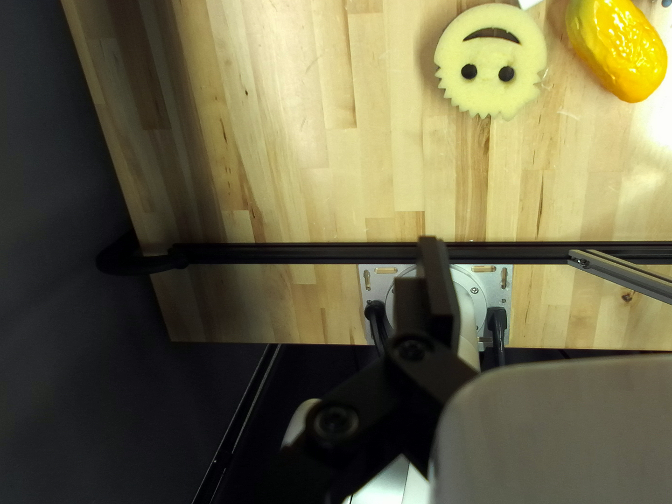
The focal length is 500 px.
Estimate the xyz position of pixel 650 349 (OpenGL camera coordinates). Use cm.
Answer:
(39.9, -12.3, -59.5)

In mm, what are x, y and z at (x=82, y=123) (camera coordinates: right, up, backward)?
(-289, 147, -601)

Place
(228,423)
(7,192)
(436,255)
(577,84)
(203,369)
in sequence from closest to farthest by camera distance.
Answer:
(436,255) → (577,84) → (7,192) → (203,369) → (228,423)

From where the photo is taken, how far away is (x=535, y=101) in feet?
1.606

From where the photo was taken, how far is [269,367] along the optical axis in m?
1.057

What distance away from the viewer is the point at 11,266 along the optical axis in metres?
0.527

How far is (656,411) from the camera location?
6.6 centimetres

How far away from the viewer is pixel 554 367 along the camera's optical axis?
0.075 meters

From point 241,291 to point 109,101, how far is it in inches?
10.62

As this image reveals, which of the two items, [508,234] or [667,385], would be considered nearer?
[667,385]

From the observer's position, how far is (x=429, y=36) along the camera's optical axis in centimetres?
48.3

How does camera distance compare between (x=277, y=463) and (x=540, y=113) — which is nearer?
(x=277, y=463)

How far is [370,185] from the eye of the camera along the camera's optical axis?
56.7cm

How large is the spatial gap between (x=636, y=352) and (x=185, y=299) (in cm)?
59.7

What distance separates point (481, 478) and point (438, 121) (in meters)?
0.494

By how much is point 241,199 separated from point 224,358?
1.390ft

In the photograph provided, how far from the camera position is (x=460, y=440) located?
68 millimetres

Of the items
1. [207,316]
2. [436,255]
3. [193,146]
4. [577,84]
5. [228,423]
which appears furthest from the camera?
[228,423]

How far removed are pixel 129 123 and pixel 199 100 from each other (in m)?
0.093

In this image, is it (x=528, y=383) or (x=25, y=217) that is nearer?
(x=528, y=383)

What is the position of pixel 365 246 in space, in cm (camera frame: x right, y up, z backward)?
(3.7, 0.7, -60.0)

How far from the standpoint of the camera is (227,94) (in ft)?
1.807

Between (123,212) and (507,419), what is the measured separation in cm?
67.9
